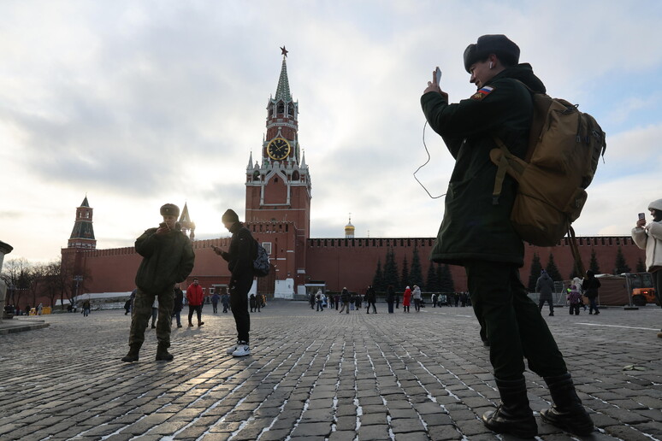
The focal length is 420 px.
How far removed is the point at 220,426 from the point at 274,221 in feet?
149

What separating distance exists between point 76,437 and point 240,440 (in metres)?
0.74

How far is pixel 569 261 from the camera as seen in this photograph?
4500 centimetres

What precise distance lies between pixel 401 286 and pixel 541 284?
1391 inches

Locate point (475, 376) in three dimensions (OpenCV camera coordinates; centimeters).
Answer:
(101, 109, 297)

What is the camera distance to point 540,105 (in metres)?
1.96

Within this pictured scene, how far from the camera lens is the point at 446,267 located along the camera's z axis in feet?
154

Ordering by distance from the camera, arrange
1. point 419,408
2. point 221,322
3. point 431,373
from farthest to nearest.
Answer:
point 221,322 → point 431,373 → point 419,408

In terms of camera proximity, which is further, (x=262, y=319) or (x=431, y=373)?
(x=262, y=319)

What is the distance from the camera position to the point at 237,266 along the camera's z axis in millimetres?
4543

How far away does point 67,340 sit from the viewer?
22.3ft

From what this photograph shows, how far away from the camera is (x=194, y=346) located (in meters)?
5.54

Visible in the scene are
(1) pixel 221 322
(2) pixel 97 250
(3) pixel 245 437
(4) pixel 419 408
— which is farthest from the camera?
(2) pixel 97 250

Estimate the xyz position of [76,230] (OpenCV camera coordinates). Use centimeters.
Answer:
(-4019, 155, 6694)

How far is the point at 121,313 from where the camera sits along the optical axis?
2502cm

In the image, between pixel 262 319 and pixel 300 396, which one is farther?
pixel 262 319

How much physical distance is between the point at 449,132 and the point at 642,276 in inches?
813

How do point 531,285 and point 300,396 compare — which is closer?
point 300,396

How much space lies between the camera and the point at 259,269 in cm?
468

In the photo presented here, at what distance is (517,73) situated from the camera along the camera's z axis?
2086 mm

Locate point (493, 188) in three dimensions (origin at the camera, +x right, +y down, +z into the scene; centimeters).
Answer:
(72, -14, 188)

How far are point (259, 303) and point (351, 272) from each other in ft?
79.7

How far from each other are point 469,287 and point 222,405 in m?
1.49
